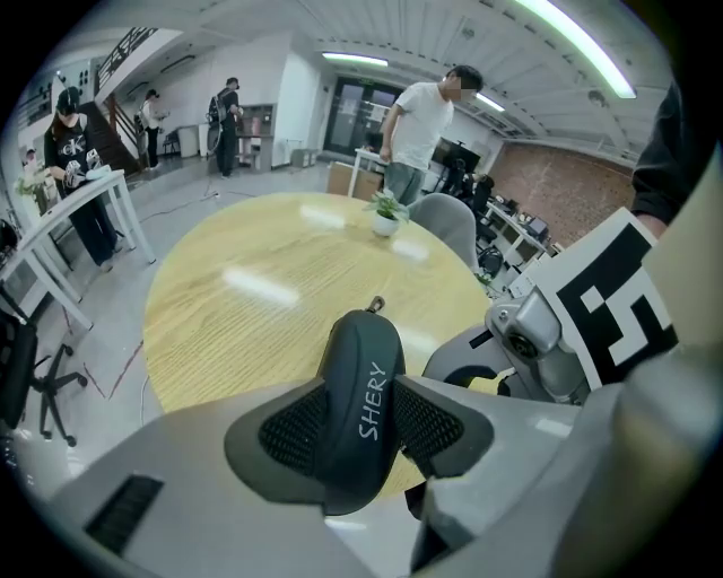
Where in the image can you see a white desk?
(68, 209)

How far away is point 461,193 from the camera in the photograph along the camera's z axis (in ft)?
9.032

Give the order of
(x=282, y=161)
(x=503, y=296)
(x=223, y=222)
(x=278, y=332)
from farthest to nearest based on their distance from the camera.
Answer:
(x=282, y=161) > (x=503, y=296) > (x=223, y=222) > (x=278, y=332)

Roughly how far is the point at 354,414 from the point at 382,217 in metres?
0.323

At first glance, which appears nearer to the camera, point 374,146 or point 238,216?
point 238,216

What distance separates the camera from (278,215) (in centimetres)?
30.9

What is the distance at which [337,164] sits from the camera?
2.023m

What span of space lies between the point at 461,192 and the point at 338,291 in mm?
3745

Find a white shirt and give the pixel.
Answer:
(423, 114)

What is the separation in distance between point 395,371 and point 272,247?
241mm

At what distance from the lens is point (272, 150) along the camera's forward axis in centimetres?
264.7

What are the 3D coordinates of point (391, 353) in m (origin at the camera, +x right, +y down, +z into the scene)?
(0.021, 0.043, 0.112)

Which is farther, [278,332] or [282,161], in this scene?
[282,161]

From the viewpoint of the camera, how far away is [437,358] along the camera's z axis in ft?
0.362

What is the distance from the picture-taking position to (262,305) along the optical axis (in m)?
0.178

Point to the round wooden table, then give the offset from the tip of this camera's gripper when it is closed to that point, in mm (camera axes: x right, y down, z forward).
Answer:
(261, 281), offset (-133, -66, 89)

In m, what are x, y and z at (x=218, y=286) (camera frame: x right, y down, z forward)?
(-0.175, -0.007, 0.176)

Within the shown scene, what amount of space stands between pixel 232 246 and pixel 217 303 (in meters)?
0.108

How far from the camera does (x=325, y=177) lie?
10.674 feet

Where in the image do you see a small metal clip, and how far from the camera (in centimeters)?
(377, 303), 21.2 centimeters

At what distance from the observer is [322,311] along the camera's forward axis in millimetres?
195
